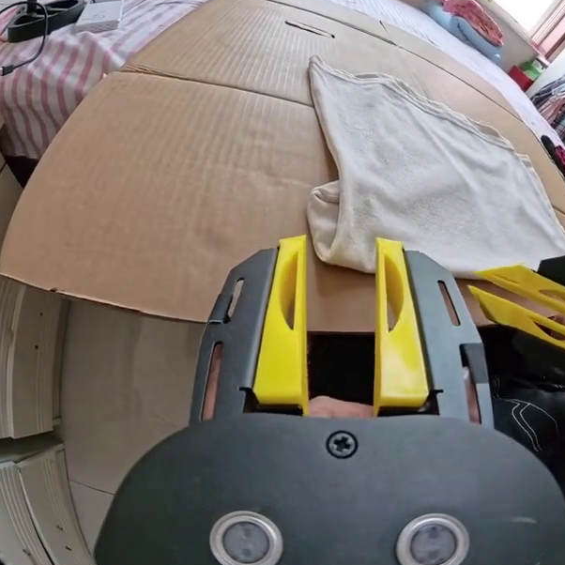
3D distance between the spot at (127, 53) and the spot at (296, 87):
12.5 inches
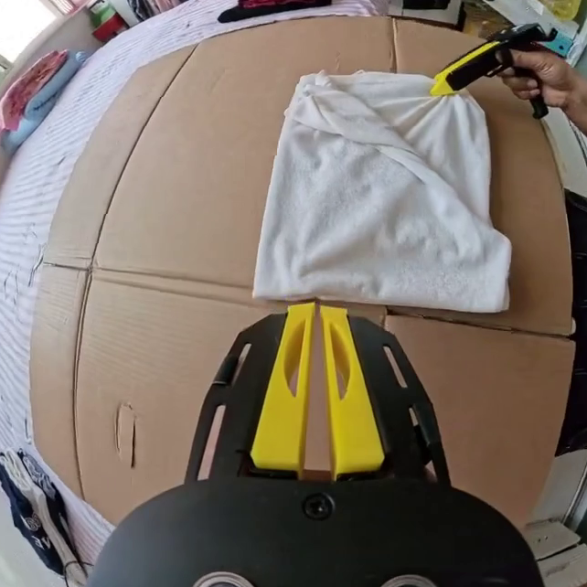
3D distance between the spot at (525, 350) and the spot at (520, 382):
1.6 inches
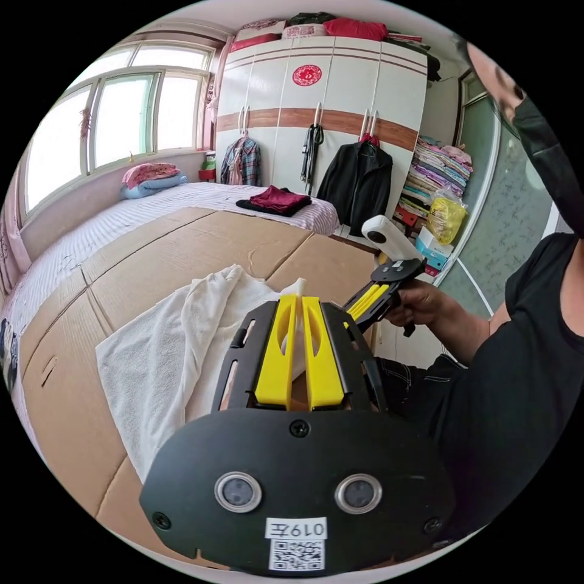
3D distance between the spot at (251, 260) and the spot at (165, 417):
17.6 inches
